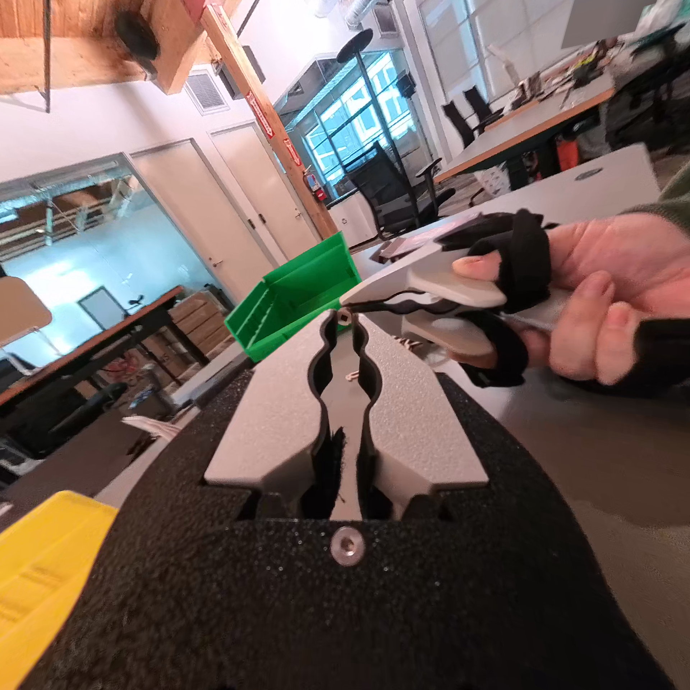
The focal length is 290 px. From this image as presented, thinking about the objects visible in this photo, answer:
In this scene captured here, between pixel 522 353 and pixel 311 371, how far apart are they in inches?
5.04

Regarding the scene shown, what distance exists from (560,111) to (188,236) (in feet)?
12.84

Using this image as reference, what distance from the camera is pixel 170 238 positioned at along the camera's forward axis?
12.290 feet

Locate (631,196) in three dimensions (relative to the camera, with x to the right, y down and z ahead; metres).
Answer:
(0.336, -0.174, 0.340)

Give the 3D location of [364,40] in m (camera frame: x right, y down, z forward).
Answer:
(0.187, -2.966, 2.823)

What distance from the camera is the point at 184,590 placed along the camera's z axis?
4.4 cm

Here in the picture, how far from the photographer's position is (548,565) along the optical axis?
0.167ft

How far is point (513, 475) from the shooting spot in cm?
6.5

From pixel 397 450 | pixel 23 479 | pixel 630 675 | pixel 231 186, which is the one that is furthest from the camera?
pixel 231 186

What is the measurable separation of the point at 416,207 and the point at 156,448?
2.09 meters

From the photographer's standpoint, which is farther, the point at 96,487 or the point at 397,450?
the point at 96,487

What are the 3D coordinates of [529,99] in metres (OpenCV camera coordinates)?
(1.409, -1.882, 2.215)

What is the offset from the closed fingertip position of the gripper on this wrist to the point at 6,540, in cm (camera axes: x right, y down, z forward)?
(-20.9, 13.6, 2.7)

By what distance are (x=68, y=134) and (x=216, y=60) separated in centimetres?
246.2

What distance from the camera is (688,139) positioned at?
1927mm

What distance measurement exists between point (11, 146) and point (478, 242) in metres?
4.54

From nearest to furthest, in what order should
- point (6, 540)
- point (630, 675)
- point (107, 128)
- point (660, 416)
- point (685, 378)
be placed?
point (630, 675) < point (685, 378) < point (660, 416) < point (6, 540) < point (107, 128)

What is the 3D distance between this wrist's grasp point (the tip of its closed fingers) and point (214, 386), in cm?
39.9

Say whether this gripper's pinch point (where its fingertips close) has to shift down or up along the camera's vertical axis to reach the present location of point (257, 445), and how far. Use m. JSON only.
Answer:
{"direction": "down", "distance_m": 0.040}

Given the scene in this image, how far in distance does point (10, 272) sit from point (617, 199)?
4263mm

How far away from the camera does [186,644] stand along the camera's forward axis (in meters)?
0.04

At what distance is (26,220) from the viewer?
293.6cm

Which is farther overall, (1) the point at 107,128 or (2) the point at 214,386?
(1) the point at 107,128

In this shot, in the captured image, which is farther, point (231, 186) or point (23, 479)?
point (231, 186)

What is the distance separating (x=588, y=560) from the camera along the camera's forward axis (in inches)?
2.03

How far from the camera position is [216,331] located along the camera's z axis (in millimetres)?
4054

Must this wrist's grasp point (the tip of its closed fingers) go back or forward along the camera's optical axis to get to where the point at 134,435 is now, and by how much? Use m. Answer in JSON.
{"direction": "forward", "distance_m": 0.370}
